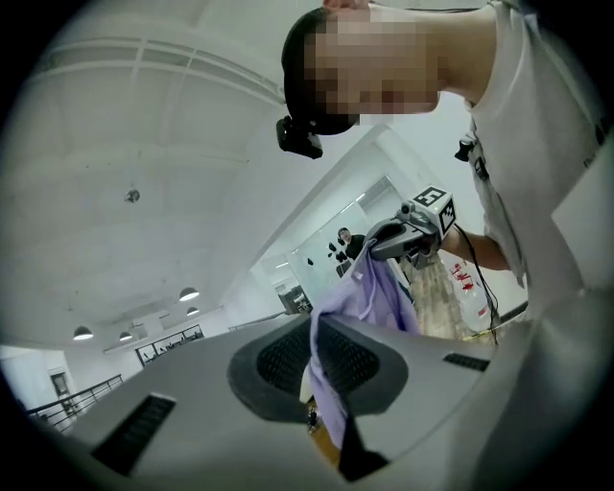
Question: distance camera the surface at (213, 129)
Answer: approx. 154.3 centimetres

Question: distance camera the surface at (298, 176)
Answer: approx. 163.0 centimetres

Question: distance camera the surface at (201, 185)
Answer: approx. 212.1 centimetres

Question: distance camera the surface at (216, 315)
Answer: approx. 472.6 centimetres

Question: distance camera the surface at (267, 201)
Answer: approx. 205.0 centimetres

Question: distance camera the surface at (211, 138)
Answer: approx. 163.9 centimetres

